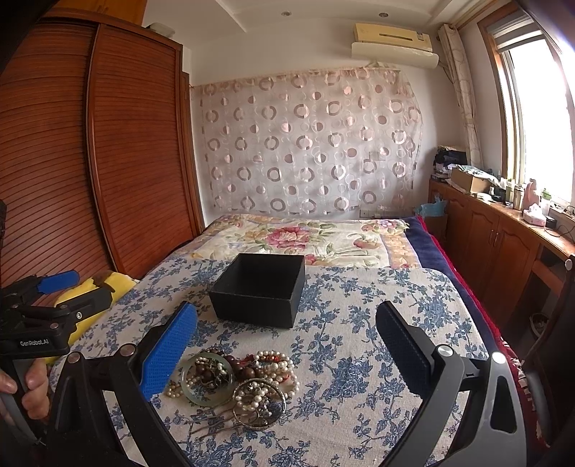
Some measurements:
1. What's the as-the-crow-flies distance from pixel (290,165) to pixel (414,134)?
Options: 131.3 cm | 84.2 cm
131.3 cm
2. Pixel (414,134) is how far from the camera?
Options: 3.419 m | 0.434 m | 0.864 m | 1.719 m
1.719 m
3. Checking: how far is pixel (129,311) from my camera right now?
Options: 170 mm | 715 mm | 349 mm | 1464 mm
349 mm
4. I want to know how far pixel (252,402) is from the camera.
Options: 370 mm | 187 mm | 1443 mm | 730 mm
187 mm
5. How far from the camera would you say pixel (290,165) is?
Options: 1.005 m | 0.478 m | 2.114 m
2.114 m
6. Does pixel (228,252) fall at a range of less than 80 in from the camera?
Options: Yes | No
Yes
